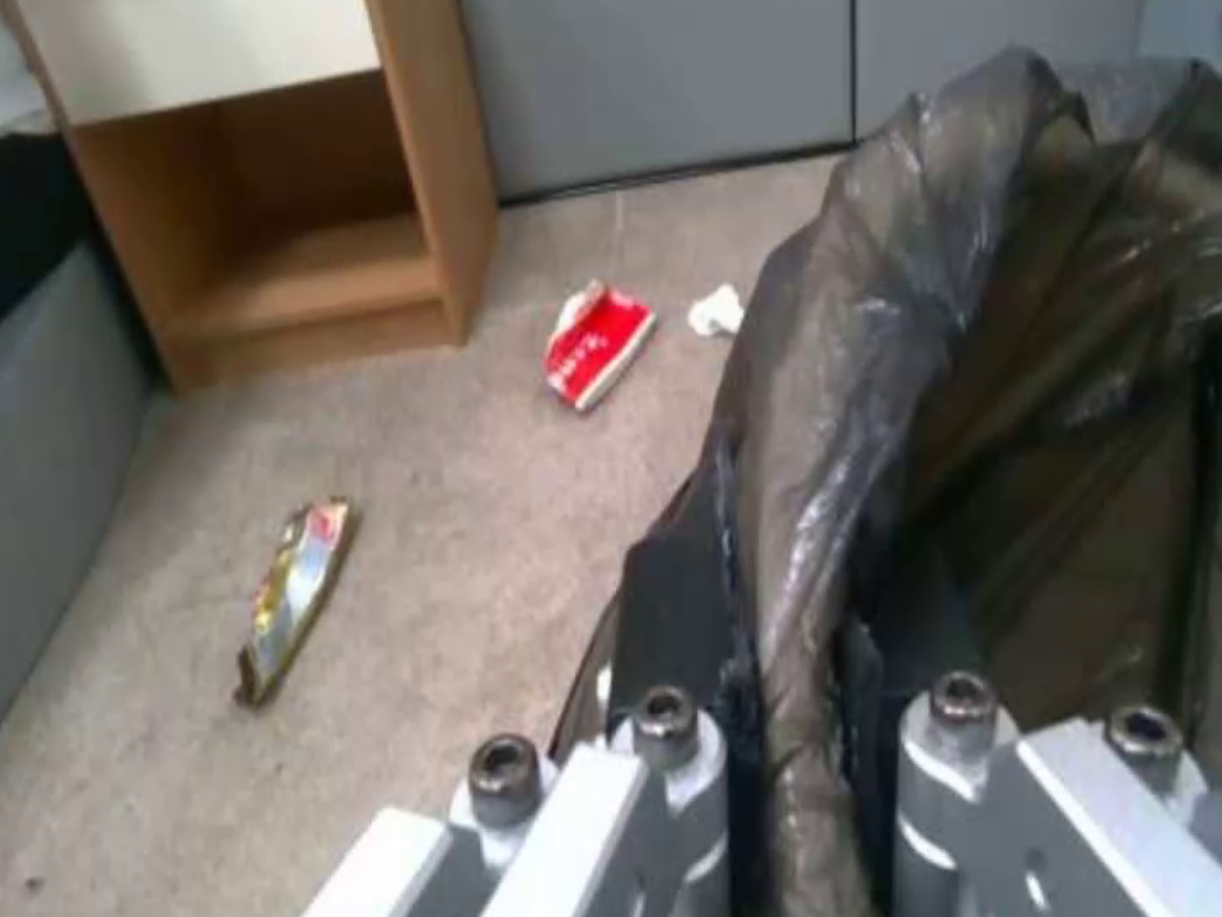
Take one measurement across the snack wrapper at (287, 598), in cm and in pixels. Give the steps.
True size ≈ 5.8 cm
Endpoints: (261, 588), (319, 612)
Size in the image = √((319 - 261)² + (612 - 588)²) = 63 px
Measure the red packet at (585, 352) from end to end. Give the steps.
True size ≈ 14.8 cm
Endpoints: (558, 396), (623, 294)
Size in the image = √((623 - 558)² + (396 - 294)²) = 121 px
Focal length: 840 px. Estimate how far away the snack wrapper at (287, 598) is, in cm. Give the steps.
Depth = focal length · true size / size in the image = 840 · 5.8 / 63 = 77.3 cm
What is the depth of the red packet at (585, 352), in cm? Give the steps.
Depth = focal length · true size / size in the image = 840 · 14.8 / 121 = 102.7 cm
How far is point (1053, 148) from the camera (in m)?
0.138
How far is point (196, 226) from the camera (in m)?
1.146
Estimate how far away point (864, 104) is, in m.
1.287
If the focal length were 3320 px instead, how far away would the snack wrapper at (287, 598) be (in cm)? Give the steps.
Depth = focal length · true size / size in the image = 3320 · 5.8 / 63 = 305.7 cm
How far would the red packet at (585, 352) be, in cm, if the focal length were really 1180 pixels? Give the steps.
Depth = focal length · true size / size in the image = 1180 · 14.8 / 121 = 144.3 cm
